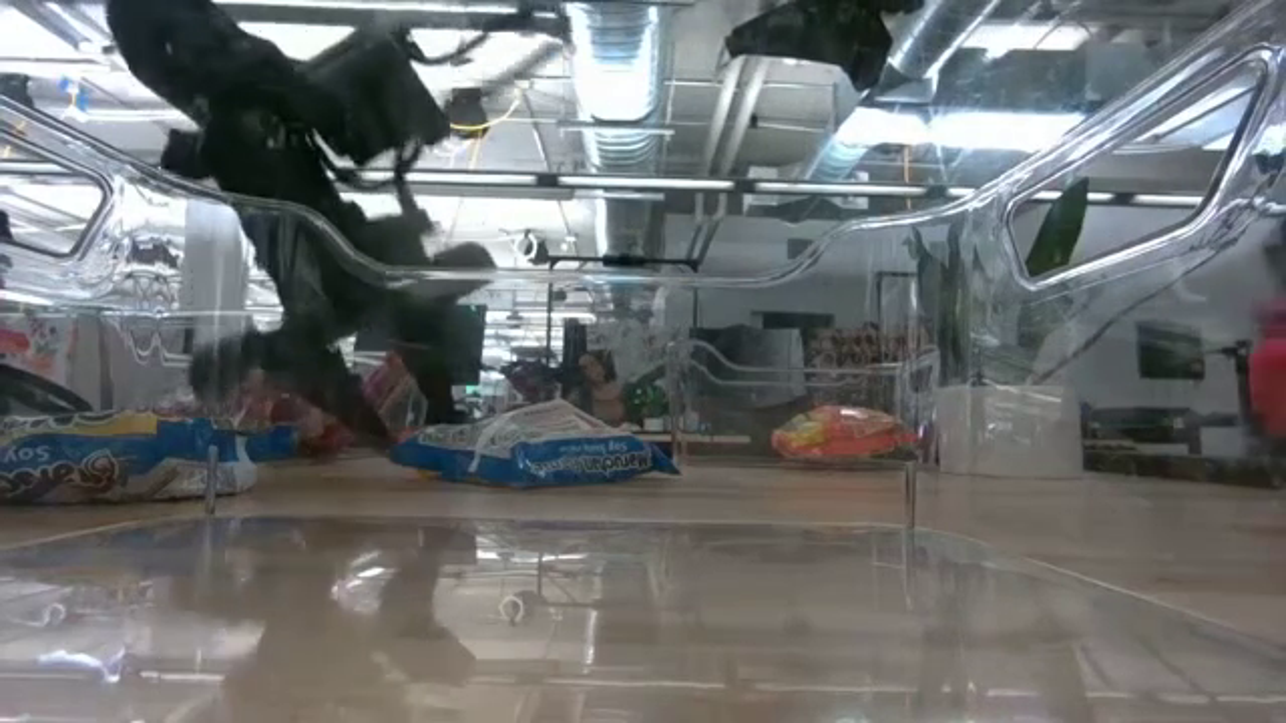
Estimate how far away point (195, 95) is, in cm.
37.4
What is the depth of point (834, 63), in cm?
39.7
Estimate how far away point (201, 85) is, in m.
0.37
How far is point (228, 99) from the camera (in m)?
0.39
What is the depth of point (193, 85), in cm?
36.9
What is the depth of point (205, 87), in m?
0.37
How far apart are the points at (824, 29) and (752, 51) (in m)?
0.04
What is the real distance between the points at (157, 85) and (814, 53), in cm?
37.5
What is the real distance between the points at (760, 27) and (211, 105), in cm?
32.7
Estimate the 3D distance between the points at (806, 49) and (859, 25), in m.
0.05
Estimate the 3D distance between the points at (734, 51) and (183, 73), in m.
0.32
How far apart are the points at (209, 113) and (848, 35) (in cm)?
38.7
